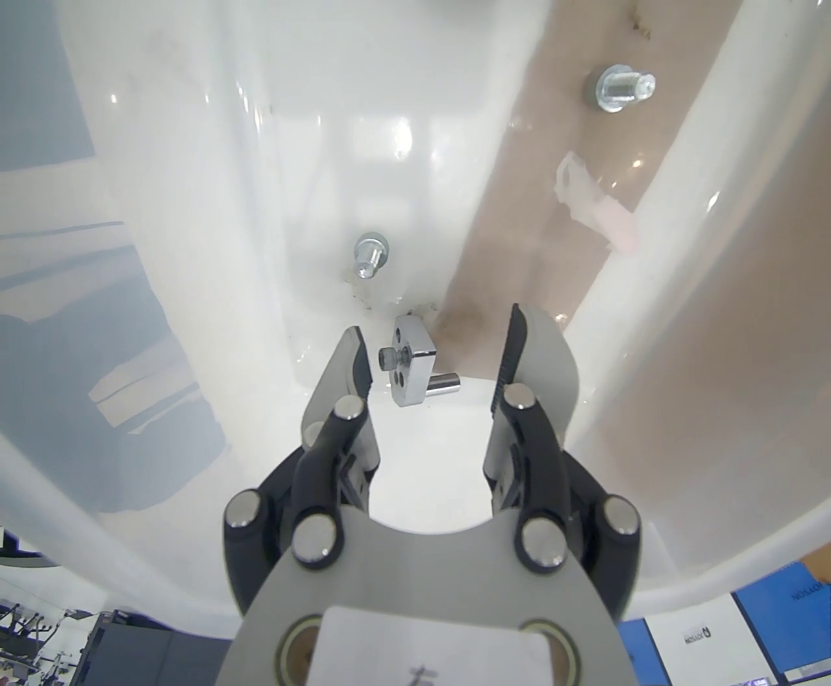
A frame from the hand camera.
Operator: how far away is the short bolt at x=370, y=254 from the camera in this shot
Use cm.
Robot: 12.1 centimeters.
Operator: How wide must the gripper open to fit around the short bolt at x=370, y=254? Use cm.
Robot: 1.3 centimeters.
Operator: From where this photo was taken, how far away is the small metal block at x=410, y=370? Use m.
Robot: 0.127 meters.
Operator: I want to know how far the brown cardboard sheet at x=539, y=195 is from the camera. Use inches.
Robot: 4.6 inches.
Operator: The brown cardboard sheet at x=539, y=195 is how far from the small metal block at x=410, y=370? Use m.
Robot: 0.083 meters.
